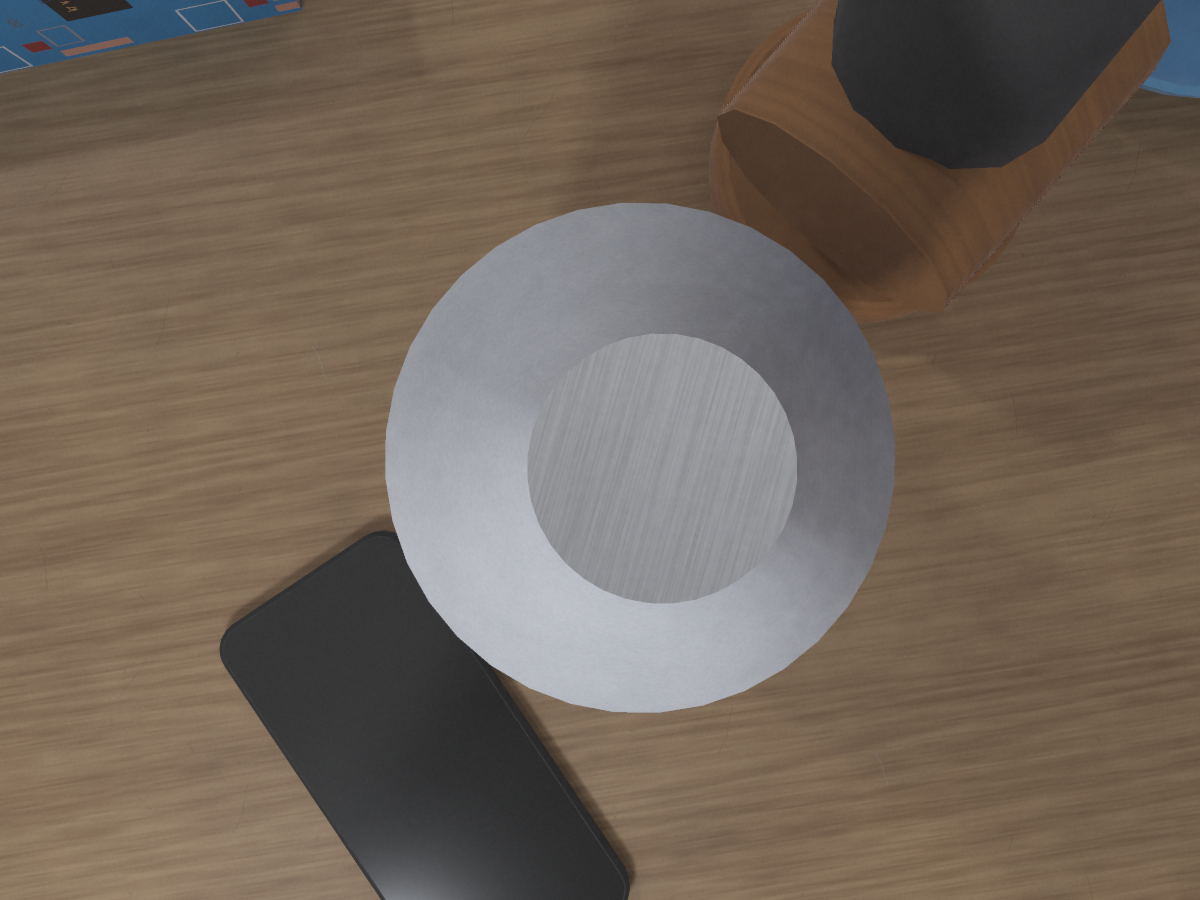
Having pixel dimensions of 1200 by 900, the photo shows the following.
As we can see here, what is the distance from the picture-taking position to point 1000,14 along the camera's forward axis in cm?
22.4

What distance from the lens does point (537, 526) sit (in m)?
0.17

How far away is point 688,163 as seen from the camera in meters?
0.45

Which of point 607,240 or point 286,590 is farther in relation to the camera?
point 286,590

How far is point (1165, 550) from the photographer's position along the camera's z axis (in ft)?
1.49

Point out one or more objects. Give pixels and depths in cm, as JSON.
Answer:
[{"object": "bottle", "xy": [640, 457], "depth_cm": 14.2}]

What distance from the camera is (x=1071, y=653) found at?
0.45 metres

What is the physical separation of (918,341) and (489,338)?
29.0cm

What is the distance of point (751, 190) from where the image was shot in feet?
1.37

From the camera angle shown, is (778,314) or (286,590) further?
(286,590)

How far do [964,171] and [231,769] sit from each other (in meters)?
0.32

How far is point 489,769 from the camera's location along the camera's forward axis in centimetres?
44.6

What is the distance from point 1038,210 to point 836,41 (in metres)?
0.18

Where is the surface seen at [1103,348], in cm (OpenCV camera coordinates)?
(17.8, -3.6, 45.3)

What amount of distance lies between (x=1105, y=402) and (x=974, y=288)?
0.202ft

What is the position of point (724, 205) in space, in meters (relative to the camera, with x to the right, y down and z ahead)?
(0.041, -0.080, 0.421)

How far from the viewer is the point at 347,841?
446 mm

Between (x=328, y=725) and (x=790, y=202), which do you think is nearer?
(x=790, y=202)
